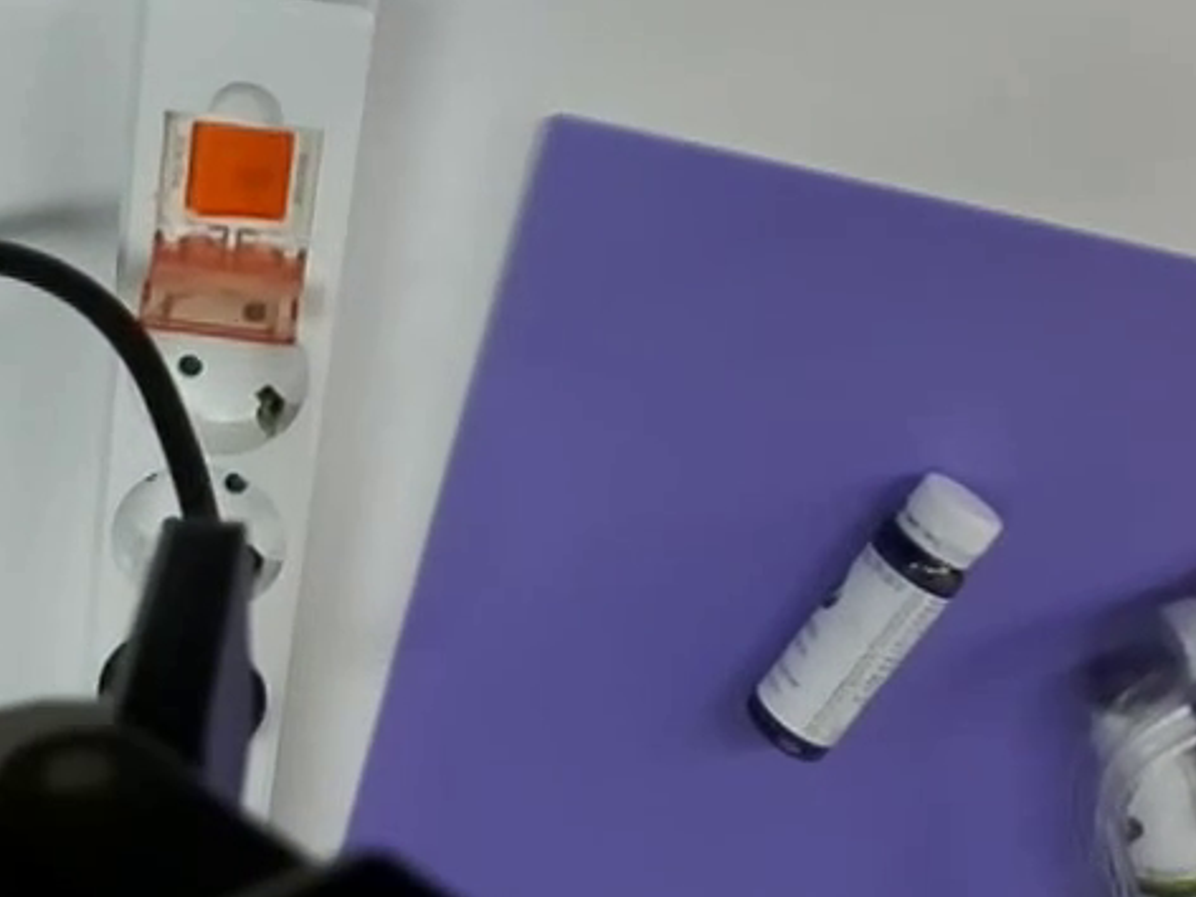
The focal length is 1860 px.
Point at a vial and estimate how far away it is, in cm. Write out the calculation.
Pixel: (870, 619)
Edges: (775, 743), (970, 490)
Size in the image = √((970 - 775)² + (743 - 490)²) = 319 px
Physical size ≈ 8.3 cm
Distance from the camera = focal length × physical size / size in the image = 1860 × 8.3 / 319 = 48.4 cm
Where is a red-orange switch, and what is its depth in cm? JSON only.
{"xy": [239, 173], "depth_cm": 39.5}
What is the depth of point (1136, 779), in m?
0.482
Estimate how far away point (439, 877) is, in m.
0.523
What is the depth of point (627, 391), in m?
0.458
